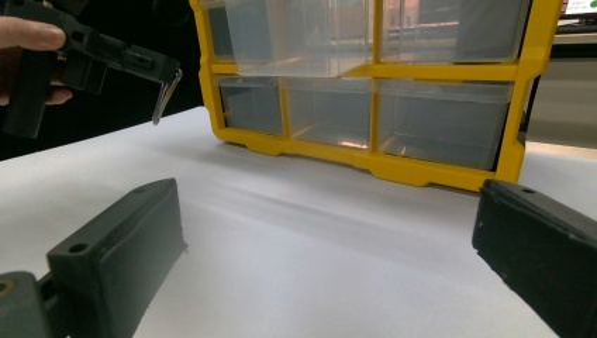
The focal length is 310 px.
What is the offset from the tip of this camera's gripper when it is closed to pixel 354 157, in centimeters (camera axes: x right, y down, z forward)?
(5.5, -2.0, 23.8)

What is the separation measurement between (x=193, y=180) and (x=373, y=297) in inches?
10.15

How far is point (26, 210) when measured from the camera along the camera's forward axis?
1.108 feet

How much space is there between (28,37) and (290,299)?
0.273 metres

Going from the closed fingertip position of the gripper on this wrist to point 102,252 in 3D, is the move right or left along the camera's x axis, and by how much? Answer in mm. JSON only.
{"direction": "left", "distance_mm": 47}

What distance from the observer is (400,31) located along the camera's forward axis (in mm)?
281

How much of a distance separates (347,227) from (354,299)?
0.077 m

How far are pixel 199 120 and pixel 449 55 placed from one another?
1.619ft

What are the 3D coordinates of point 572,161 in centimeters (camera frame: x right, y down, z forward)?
(30.5, -0.8, 33.8)

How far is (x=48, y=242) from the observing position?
27.9 cm

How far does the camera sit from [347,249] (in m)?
0.239

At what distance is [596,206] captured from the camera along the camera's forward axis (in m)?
0.262

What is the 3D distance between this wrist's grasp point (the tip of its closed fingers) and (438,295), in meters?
0.136

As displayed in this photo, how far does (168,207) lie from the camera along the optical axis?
0.273ft

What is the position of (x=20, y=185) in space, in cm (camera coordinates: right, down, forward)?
(-36.7, 2.2, 40.2)

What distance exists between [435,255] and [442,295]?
3.7 centimetres

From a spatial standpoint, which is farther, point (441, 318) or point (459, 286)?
point (459, 286)

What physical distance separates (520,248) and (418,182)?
251mm

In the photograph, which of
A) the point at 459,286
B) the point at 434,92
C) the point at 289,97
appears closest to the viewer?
the point at 459,286

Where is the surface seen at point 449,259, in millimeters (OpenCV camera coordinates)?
(110, 66, 220)

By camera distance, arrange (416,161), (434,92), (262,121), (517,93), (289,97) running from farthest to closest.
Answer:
1. (262,121)
2. (289,97)
3. (416,161)
4. (434,92)
5. (517,93)

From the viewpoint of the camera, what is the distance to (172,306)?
203mm

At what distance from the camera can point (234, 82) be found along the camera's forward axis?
415 millimetres

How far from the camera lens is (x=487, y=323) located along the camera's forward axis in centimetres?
17.3

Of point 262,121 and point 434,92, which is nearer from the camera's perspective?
point 434,92

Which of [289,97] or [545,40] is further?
[289,97]

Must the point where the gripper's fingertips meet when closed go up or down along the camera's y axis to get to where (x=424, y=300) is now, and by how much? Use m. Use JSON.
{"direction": "down", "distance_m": 0.076}
